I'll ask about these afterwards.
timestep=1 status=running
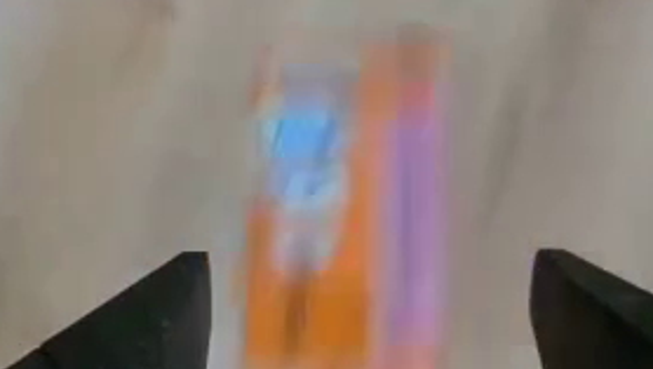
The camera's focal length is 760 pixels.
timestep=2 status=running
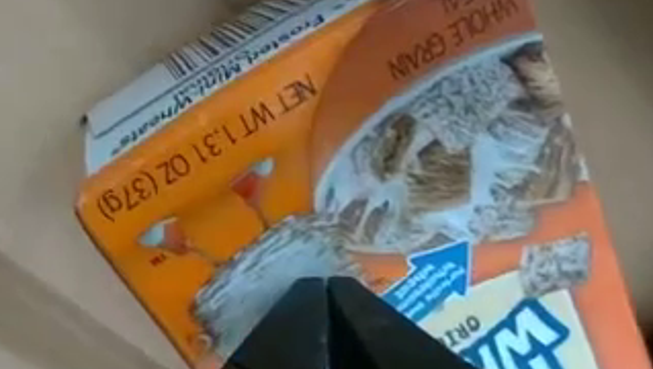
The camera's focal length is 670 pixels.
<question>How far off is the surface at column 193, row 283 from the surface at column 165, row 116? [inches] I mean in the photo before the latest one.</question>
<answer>Measured in 3D, the distance from the surface at column 165, row 116 to the surface at column 193, row 283 is 8.1 in.</answer>
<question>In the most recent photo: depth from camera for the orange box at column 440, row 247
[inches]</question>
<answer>The orange box at column 440, row 247 lies at roughly 4.1 in from the camera.</answer>
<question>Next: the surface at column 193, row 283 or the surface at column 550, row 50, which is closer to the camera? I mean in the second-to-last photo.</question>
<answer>Of the surface at column 193, row 283 and the surface at column 550, row 50, the one in front from the camera's view is the surface at column 193, row 283.</answer>
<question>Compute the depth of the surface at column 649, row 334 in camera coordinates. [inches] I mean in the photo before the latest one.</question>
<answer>The estimated depth of the surface at column 649, row 334 from the camera is 3.1 in.</answer>
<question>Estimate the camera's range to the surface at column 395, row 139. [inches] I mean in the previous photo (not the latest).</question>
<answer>The image puts the surface at column 395, row 139 at a depth of 11.3 in.</answer>
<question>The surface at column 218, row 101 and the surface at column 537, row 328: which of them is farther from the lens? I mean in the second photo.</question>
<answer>Of the surface at column 218, row 101 and the surface at column 537, row 328, the camera is farther from the surface at column 537, row 328.</answer>
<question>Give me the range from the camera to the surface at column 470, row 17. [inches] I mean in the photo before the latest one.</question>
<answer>From the lens, the surface at column 470, row 17 is about 11.3 in away.</answer>
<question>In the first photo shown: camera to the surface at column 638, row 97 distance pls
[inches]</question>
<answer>The scene depth at the surface at column 638, row 97 is 11.1 in.</answer>
